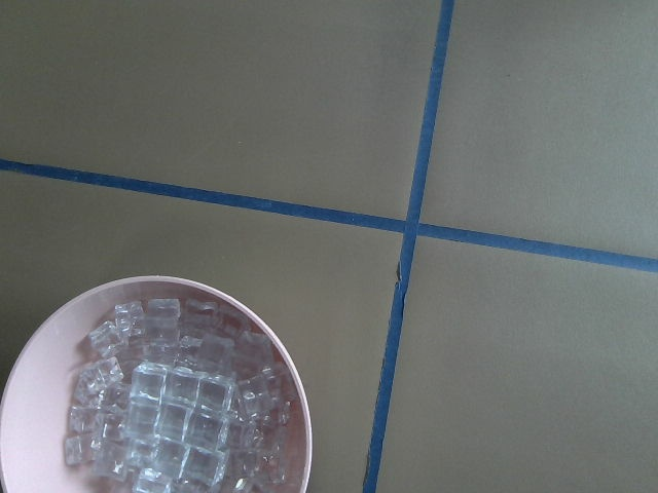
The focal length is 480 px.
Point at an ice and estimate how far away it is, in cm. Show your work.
Location: (78, 452)
Endpoints: (78, 435), (80, 463)
Apparent span = sqrt((80 - 78)**2 + (463 - 435)**2) = 28 px
True span ~ 2.0 cm
Depth = focal length * true span / apparent span = 480 * 2.0 / 28 = 34.3 cm
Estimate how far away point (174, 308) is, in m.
0.349
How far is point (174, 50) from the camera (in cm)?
41.0
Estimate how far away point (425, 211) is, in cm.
38.5
